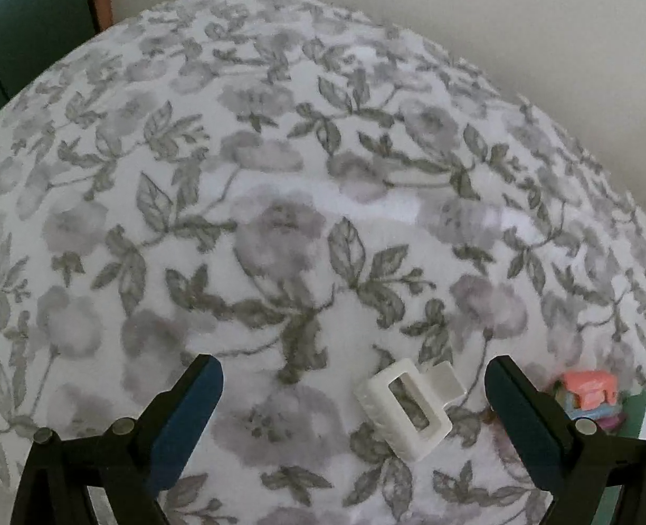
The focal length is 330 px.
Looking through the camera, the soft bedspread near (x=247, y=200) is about 9 in away.
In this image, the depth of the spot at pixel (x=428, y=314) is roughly 8 in.
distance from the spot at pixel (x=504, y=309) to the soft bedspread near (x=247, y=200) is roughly 8 in
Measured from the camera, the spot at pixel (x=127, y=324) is 7 in away.
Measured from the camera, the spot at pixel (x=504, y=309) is 8 in away.
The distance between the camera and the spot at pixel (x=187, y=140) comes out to 10 in.
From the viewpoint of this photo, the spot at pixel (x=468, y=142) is 11 in away.
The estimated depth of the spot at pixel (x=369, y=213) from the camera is 9 in.
